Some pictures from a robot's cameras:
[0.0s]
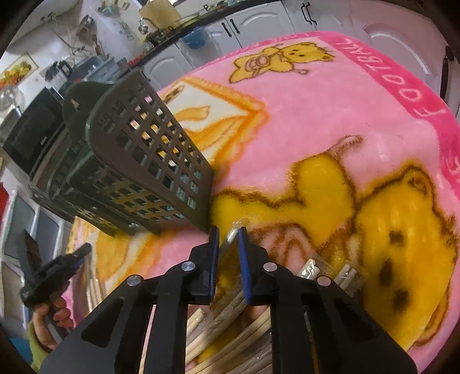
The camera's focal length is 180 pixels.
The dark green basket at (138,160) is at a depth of 9.3cm.
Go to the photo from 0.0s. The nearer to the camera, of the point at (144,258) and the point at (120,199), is the point at (120,199).
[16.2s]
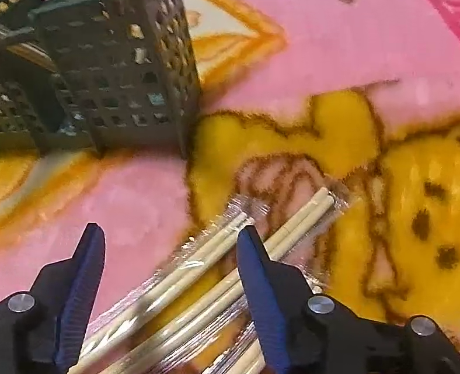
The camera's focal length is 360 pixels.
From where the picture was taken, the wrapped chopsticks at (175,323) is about 14.9cm away.
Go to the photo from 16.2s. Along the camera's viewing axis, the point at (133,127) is 20.8cm out.
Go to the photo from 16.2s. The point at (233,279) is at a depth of 15.9cm.
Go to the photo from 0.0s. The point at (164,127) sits 11.7cm from the camera.
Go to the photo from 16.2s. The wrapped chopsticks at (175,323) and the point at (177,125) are 11.0cm apart.
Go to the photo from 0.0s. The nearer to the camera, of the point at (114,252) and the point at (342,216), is the point at (342,216).
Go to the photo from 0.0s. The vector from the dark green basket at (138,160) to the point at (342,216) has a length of 13.3cm.
